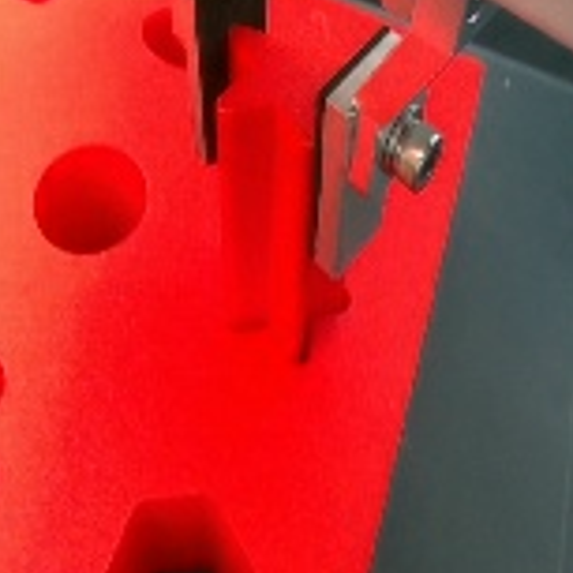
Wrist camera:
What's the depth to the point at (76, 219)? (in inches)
Roughly 8.0 inches.
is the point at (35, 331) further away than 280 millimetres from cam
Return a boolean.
False
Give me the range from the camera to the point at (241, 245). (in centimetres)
Roughly 14.3 centimetres.
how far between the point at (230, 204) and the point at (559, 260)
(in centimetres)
It comes to 18.0 centimetres.
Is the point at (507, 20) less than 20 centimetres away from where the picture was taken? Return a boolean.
False
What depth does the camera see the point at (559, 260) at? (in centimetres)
The depth is 25.9 centimetres.
